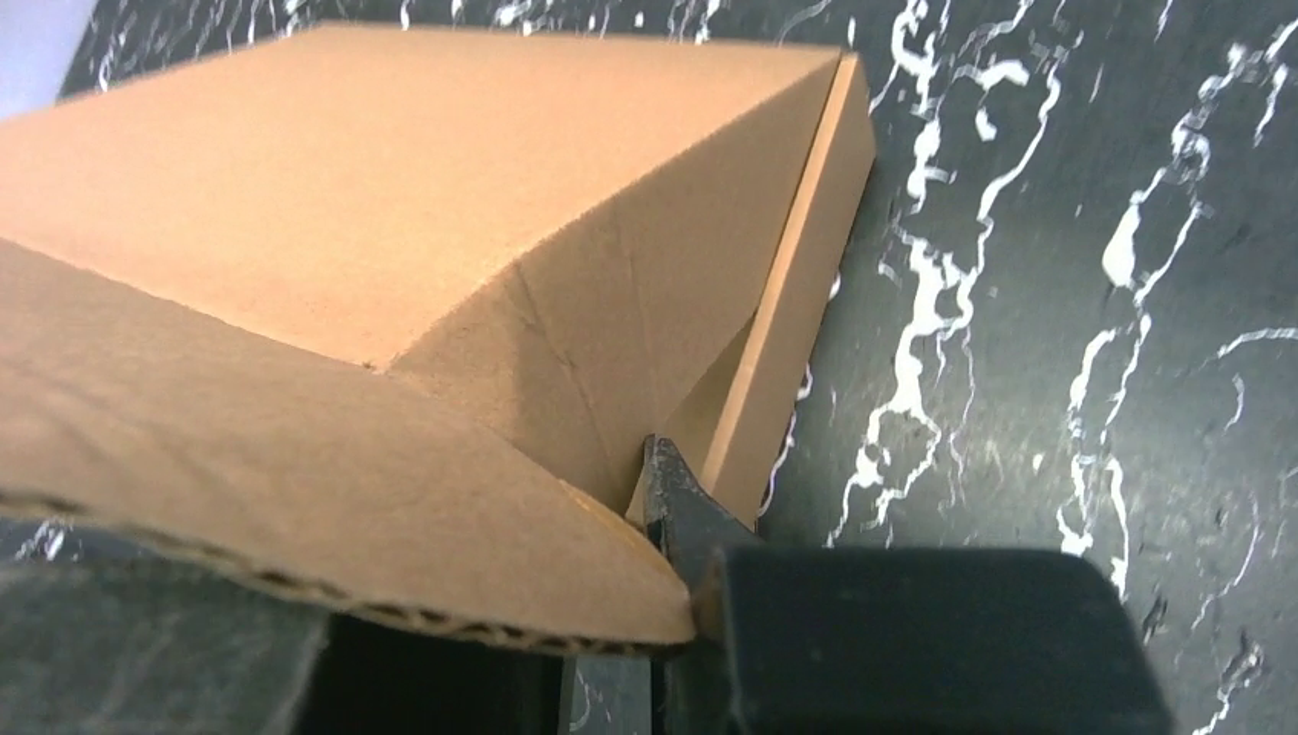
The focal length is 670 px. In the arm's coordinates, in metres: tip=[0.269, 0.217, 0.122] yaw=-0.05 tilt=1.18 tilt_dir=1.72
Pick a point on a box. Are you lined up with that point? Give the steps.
Box: at (398, 256)
Going straight down, the gripper lands at: (615, 453)
Error right in the image ≈ -0.012 m
Error up in the image ≈ 0.026 m
Image right, in the arm's axes = (cos(yaw), sin(yaw)) = (cos(-0.05), sin(-0.05)) = (0.999, -0.050)
Image up, in the arm's axes = (-sin(yaw), cos(yaw)) = (0.050, 0.999)
Move = error right × image right + error up × image up = -0.012 × (0.999, -0.050) + 0.026 × (0.050, 0.999) = (-0.011, 0.027) m
New position = tip + move = (0.269, 0.217) + (-0.011, 0.027) = (0.258, 0.244) m
Distance to move = √((-0.011)² + 0.027²) = 0.029 m
Lined up (within 0.02 m)? 0.029 ≥ 0.02, so no
